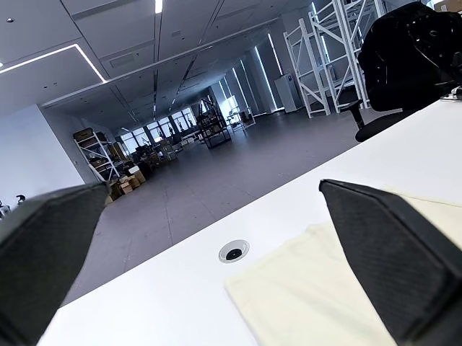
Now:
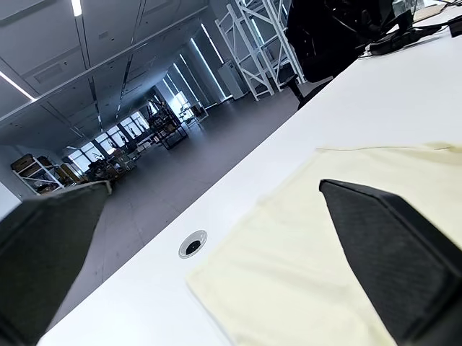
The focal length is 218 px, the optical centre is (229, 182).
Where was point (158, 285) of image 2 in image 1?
[196, 282]
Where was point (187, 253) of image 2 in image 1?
[227, 258]
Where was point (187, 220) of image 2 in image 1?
[229, 226]
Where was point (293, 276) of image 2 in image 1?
[342, 316]
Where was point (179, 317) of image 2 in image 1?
[215, 320]
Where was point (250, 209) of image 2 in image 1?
[297, 232]
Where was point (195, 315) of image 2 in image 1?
[232, 323]
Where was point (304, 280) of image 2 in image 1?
[354, 324]
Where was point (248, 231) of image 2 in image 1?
[294, 254]
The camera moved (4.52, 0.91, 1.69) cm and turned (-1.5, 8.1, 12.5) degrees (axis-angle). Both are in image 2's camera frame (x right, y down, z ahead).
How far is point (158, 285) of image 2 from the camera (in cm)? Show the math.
In image 1: (196, 282)
Lens distortion: small
Corrected for the turn = (196, 282) rotated by (1.5, -8.1, -12.5) degrees = (187, 286)
Disparity in x = 187 - 158 = 29 px
Pixels from centre = 187 - 229 = -42 px
Depth = (focal length · move right - pixels from centre · move ahead) / disparity = (218 · 4.52 - (-42) · 1.69) / 29 = (985.36 - (-70.98)) / 29 = 1056.34 / 29 = 36.4 cm
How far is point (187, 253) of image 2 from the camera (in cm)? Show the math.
In image 1: (227, 258)
Lens distortion: small
Corrected for the turn = (227, 258) rotated by (1.5, -8.1, -12.5) degrees = (212, 254)
Disparity in x = 212 - 187 = 25 px
Pixels from centre = 212 - 229 = -17 px
Depth = (focal length · move right - pixels from centre · move ahead) / disparity = (218 · 4.52 - (-17) · 1.69) / 25 = (985.36 - (-28.73)) / 25 = 1014.09 / 25 = 40.6 cm
